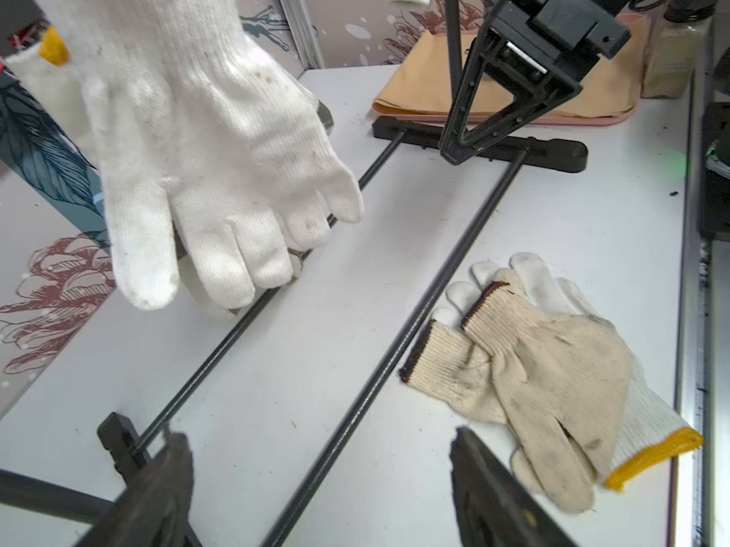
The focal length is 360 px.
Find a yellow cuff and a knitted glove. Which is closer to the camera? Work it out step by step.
Yellow cuff: at (685, 440), depth ≈ 26.0 cm
Knitted glove: at (213, 155), depth ≈ 22.2 cm
Comparison: 22.2 < 26.0
Closer to the camera: knitted glove
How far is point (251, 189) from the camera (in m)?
0.238
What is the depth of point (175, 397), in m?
0.436
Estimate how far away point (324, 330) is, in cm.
43.0
